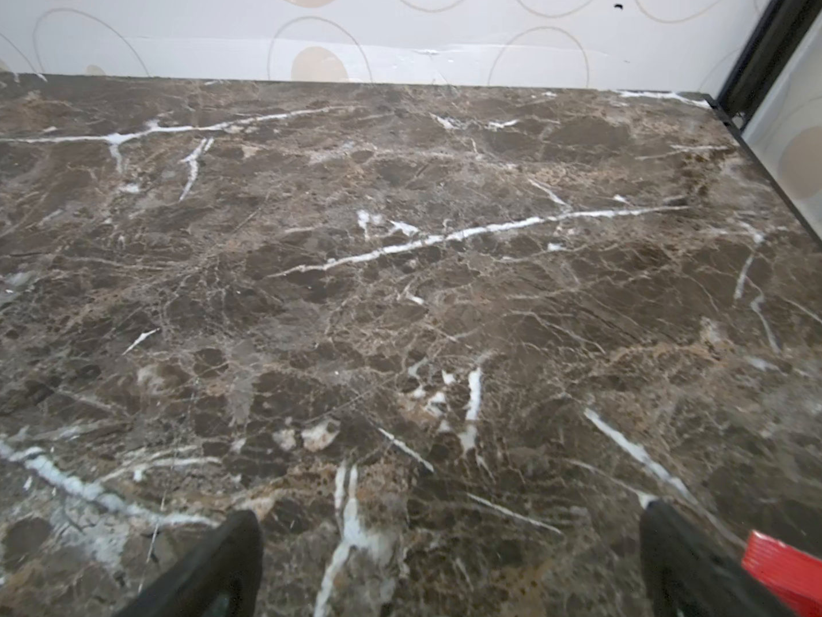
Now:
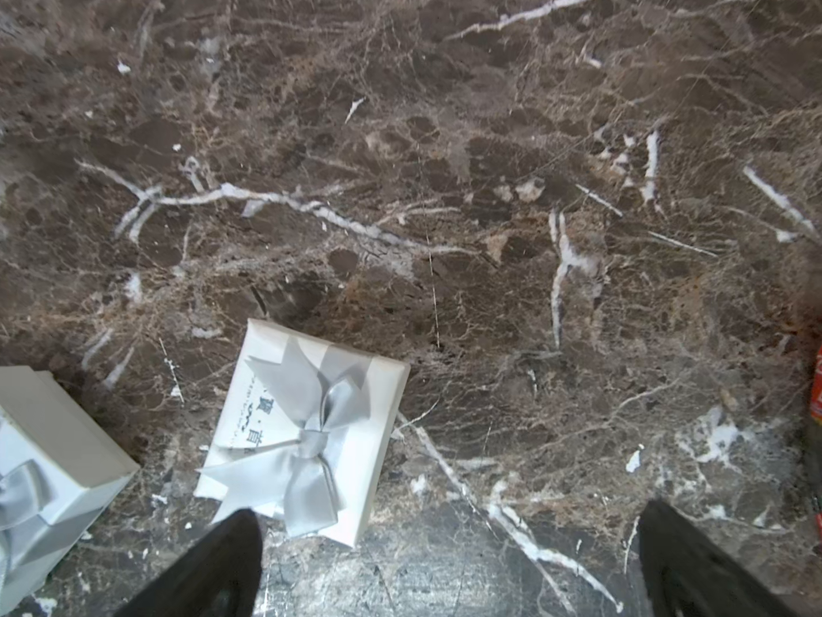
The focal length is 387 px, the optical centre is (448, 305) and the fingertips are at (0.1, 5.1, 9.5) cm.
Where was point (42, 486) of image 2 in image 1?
out of view
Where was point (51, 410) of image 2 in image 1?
out of view
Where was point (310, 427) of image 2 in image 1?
out of view
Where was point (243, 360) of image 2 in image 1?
out of view
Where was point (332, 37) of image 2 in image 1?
[150, 273]
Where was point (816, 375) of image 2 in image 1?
out of view
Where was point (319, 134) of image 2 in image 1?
[86, 366]
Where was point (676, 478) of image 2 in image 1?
out of view
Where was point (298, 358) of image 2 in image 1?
out of view
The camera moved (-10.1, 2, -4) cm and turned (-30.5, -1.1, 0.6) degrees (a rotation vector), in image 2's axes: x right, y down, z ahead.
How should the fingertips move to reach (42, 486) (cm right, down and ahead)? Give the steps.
Same point in image 1: out of view, so can't triangulate
Depth by eye ≈ 16.3 cm
Right of the camera ≈ -17.2 cm
Down from the camera ≈ 7.1 cm
From the fingertips = (right, down, depth) - fingertips = (-17.2, 7.1, 16.3) - (0.1, 5.1, 9.5) = (-17.3, 2.0, 6.8) cm
Between the fingers? no
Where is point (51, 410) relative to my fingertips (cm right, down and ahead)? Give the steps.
Same point in image 1: out of view, so can't triangulate
Depth by eye ≈ 18.5 cm
Right of the camera ≈ -19.0 cm
Down from the camera ≈ 4.7 cm
From the fingertips = (right, down, depth) - fingertips = (-19.0, 4.7, 18.5) - (0.1, 5.1, 9.5) = (-19.1, -0.4, 9.0) cm
Between the fingers? no
